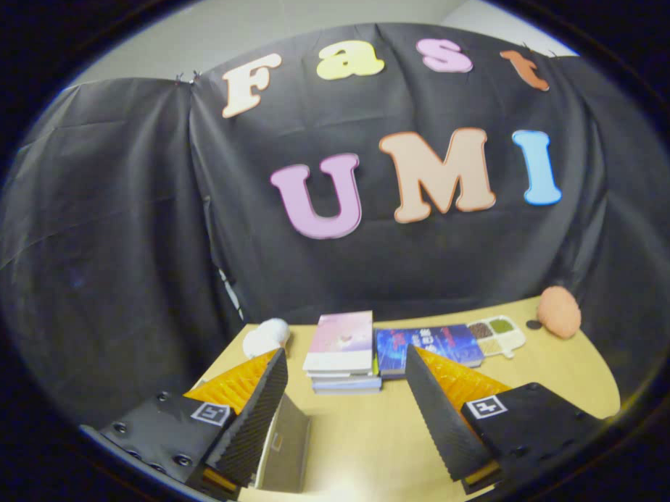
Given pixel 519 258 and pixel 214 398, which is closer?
pixel 214 398

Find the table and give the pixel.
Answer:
[378, 441]

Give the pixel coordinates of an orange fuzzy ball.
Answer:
[558, 312]

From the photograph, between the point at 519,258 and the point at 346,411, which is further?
the point at 519,258

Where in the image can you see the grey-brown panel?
[286,456]

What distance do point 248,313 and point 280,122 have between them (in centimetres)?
91.4

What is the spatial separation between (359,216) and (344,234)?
87 mm

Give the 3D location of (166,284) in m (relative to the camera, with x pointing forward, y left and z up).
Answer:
(0.651, 0.573, -0.120)

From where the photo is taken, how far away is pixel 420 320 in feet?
2.20

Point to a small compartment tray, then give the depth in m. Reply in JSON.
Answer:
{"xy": [498, 334], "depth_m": 0.491}

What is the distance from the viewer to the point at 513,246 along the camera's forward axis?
0.66 meters

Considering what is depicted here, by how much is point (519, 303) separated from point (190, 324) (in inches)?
46.14

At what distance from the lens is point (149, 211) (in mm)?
596

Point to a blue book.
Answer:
(428, 347)

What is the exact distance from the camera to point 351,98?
63.7cm

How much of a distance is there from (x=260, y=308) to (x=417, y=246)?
0.71 metres

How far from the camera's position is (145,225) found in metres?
0.58

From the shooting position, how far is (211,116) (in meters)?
0.75

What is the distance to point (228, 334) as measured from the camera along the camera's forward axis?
90.4cm

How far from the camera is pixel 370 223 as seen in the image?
766 millimetres

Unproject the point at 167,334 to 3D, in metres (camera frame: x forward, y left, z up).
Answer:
(0.602, 0.564, -0.306)

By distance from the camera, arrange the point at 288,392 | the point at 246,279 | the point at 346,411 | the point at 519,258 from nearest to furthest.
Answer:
the point at 346,411
the point at 288,392
the point at 519,258
the point at 246,279
